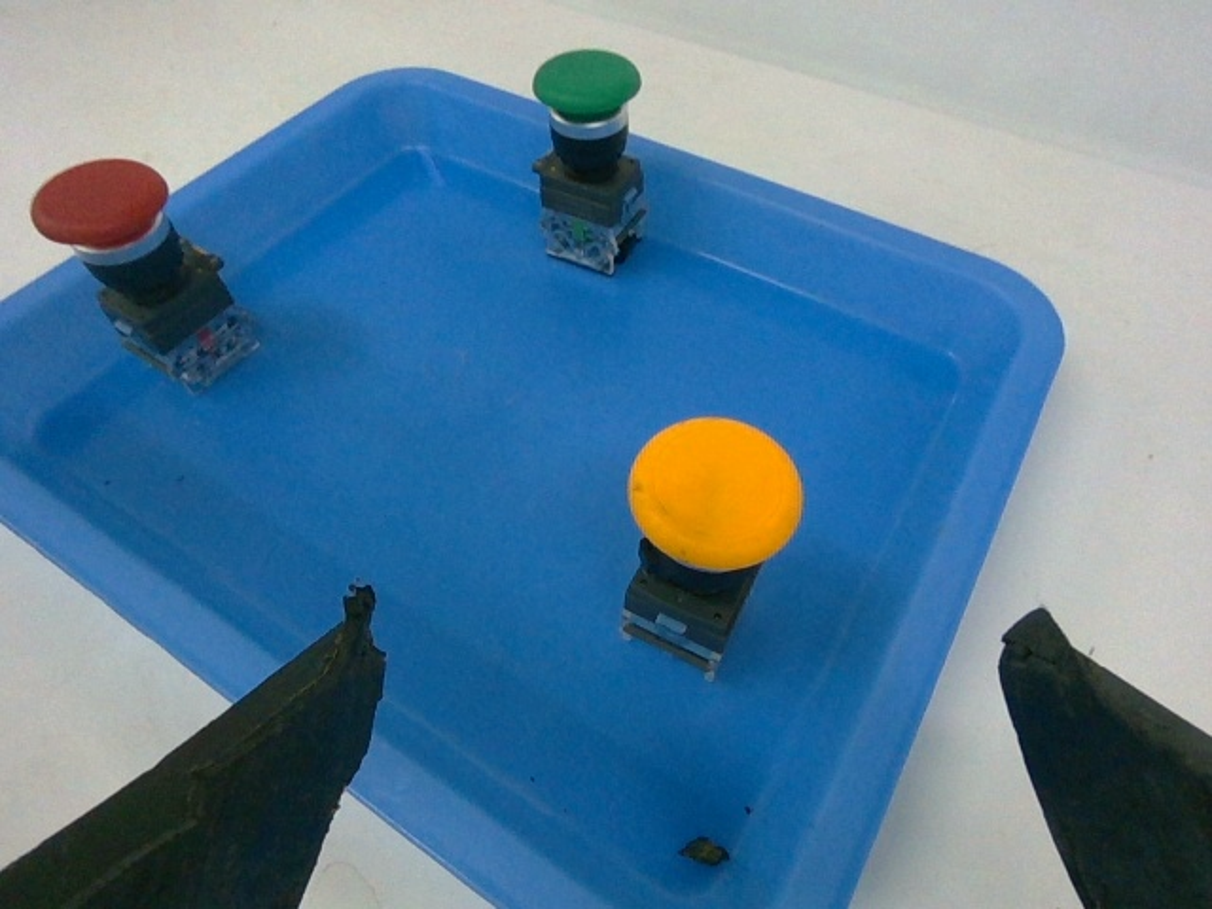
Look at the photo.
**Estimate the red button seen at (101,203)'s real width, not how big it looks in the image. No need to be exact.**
4 cm, roughly.

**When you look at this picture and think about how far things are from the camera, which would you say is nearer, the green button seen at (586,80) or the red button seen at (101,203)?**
I'd say the red button.

